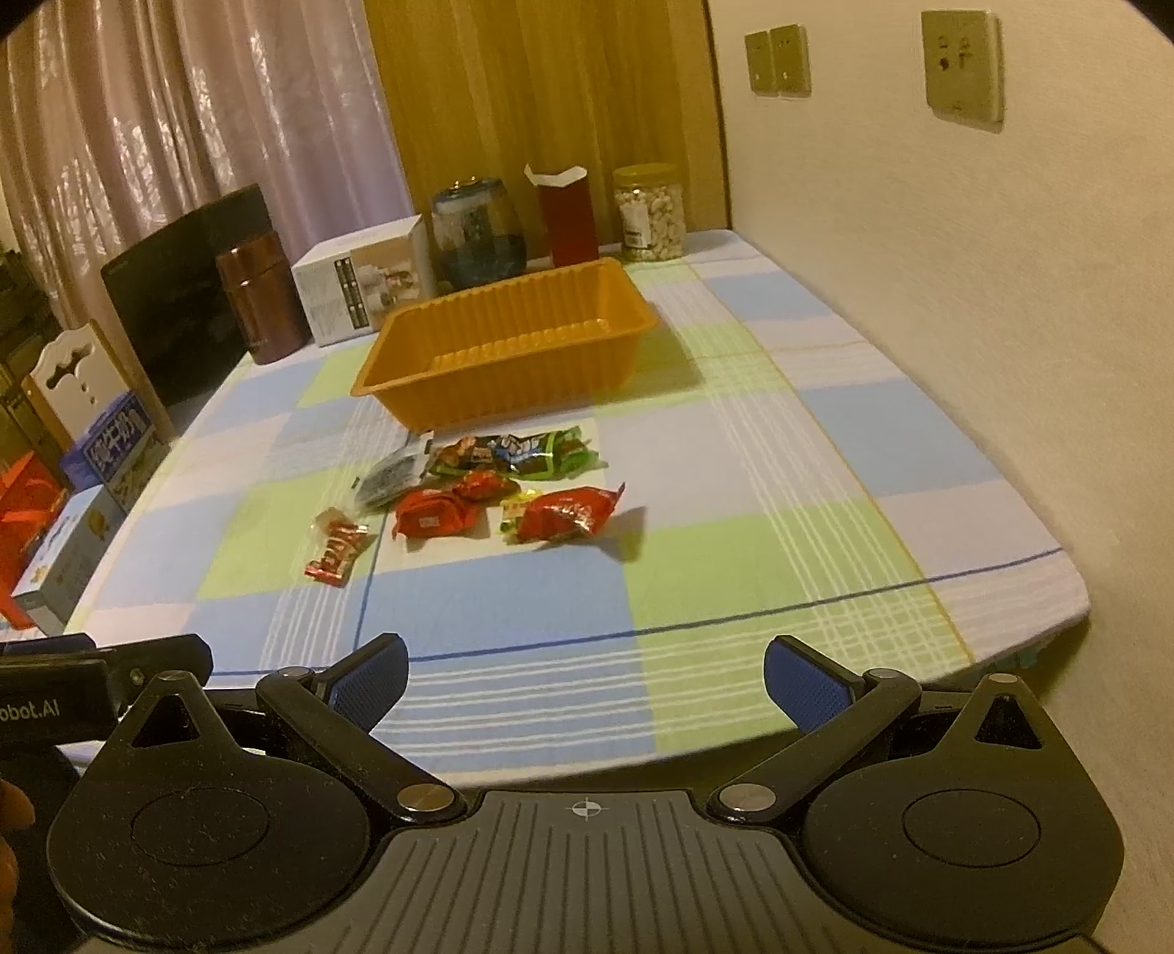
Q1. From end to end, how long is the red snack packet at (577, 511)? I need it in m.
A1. approximately 0.061 m

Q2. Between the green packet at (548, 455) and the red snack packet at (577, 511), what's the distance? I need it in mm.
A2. approximately 84 mm

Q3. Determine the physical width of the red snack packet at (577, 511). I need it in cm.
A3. approximately 2.9 cm

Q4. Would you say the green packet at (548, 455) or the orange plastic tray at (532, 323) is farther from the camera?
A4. the orange plastic tray

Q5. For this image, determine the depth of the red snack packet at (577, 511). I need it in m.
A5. approximately 0.331 m

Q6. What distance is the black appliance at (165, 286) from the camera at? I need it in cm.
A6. approximately 80.2 cm

